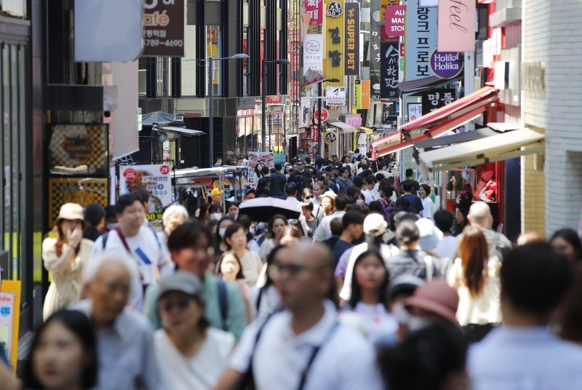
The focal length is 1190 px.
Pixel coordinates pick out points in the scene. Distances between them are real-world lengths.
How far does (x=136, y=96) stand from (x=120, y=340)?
20.0 metres

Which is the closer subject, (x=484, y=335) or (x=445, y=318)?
(x=445, y=318)

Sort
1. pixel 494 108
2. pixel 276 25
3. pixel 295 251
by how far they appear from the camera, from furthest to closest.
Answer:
pixel 276 25 > pixel 494 108 > pixel 295 251

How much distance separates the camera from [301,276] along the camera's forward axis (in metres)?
4.86

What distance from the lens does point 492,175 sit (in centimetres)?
2353

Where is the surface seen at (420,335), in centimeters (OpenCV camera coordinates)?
(42, 46, 387)

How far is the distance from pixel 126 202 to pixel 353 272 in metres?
2.67

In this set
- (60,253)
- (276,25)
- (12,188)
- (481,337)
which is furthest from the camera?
(276,25)

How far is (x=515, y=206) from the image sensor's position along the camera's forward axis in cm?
2028

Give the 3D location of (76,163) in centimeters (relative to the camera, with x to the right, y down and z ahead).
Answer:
(-285, -42, 1570)

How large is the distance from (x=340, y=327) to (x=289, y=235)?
5340 millimetres

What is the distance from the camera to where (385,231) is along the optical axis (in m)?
11.5

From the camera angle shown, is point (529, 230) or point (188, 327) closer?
point (188, 327)

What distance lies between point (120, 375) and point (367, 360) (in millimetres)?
1280

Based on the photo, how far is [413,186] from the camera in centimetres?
2011

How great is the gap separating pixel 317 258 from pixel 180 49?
574 inches

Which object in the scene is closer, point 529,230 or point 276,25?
point 529,230

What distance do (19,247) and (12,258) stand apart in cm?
44

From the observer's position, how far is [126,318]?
5.53 metres

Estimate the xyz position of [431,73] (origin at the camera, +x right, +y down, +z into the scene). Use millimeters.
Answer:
(4056, -3511, 34188)

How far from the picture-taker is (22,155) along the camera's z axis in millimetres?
14422

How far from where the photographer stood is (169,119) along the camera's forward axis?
39.6m

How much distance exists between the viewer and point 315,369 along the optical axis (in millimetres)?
4699
